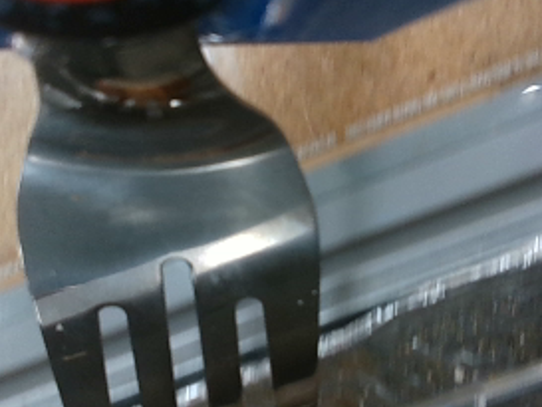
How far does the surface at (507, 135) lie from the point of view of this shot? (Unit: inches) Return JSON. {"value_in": 7}
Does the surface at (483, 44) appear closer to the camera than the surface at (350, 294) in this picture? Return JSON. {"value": false}
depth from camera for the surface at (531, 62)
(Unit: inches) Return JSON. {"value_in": 9}
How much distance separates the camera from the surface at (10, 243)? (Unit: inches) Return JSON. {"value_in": 10}
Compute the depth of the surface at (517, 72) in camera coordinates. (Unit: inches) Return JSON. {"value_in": 9}
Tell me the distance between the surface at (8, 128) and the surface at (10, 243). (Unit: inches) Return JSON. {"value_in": 2}
